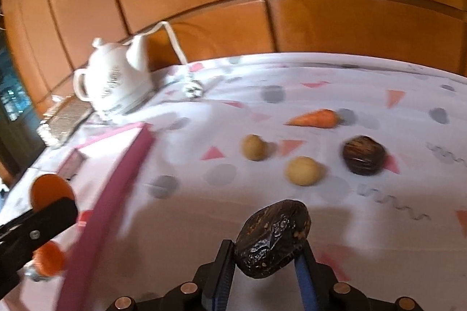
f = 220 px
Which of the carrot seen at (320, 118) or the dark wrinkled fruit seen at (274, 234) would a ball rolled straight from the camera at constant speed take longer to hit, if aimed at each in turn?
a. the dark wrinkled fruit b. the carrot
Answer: b
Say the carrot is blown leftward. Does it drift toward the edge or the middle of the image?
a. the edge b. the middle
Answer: b
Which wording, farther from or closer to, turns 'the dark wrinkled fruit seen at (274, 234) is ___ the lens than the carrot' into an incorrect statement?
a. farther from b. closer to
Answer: a
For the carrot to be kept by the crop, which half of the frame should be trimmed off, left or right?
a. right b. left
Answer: b
